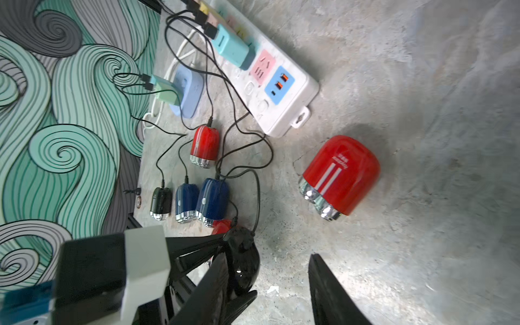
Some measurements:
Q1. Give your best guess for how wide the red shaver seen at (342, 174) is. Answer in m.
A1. About 0.07m across.

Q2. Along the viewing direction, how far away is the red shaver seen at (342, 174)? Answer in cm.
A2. 16cm, roughly.

